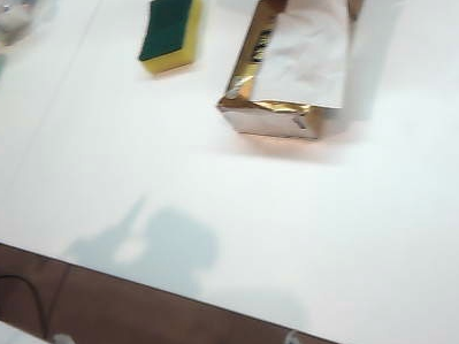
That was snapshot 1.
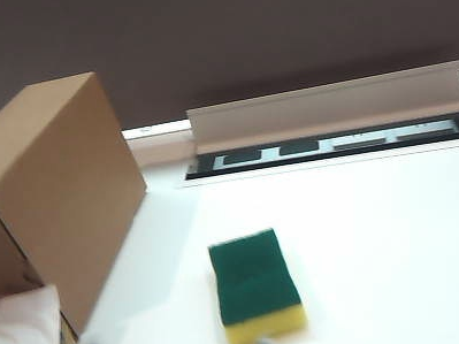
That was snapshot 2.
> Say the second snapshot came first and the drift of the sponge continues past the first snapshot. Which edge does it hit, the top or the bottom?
the top
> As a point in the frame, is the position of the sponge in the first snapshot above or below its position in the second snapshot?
above
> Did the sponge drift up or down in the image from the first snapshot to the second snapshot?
down
